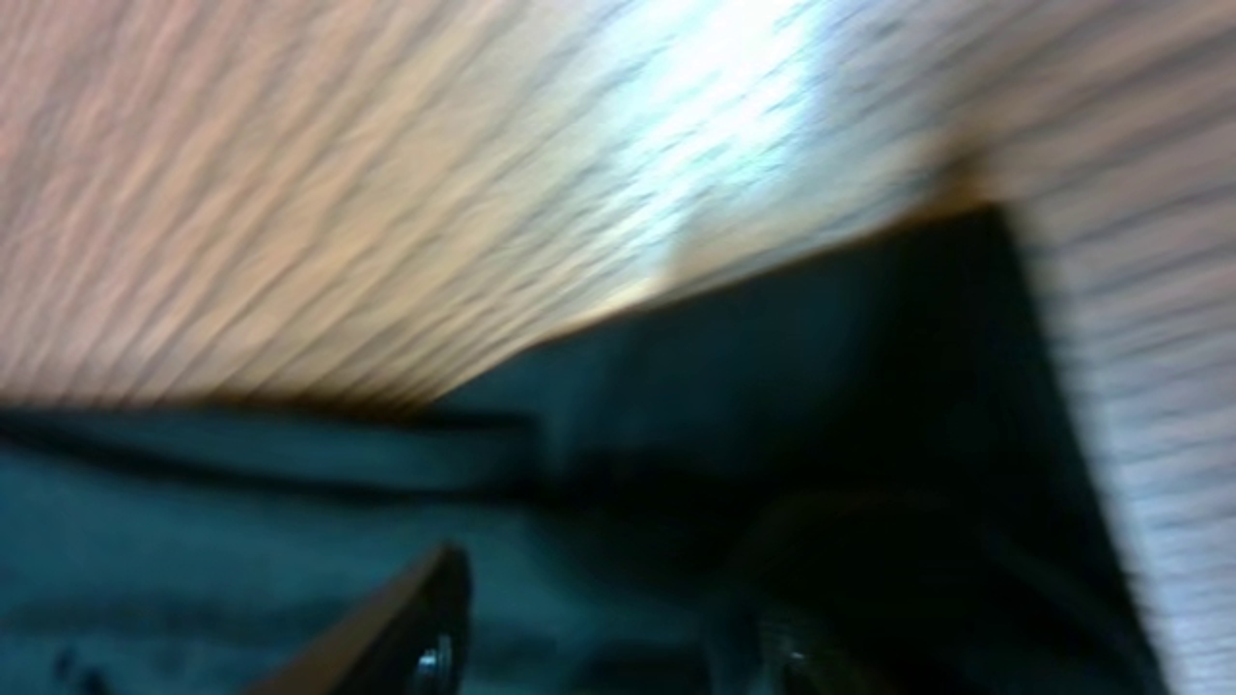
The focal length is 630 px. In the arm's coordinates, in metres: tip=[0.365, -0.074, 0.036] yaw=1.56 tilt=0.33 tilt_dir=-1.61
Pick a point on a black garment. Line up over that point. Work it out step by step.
Black garment: at (783, 450)
Going straight down, the gripper lands at: (675, 440)
Offset right in the image ≈ 0.022 m
Offset up in the image ≈ 0.002 m
Image right, in the arm's axes = (cos(yaw), sin(yaw)) = (cos(1.56), sin(1.56)) = (0.011, 1.000)
Image up, in the arm's axes = (-sin(yaw), cos(yaw)) = (-1.000, 0.011)
Move = offset right · image right + offset up · image up = 0.022 · (0.011, 1.000) + 0.002 · (-1.000, 0.011) = (-0.002, 0.022) m
Goal = tip + move = (0.365, -0.074) + (-0.002, 0.022) = (0.363, -0.052) m
Length of the move = √((-0.002)² + 0.022²) = 0.022 m
Lined up before the move (within 0.02 m)? 0.022 ≥ 0.02, so no
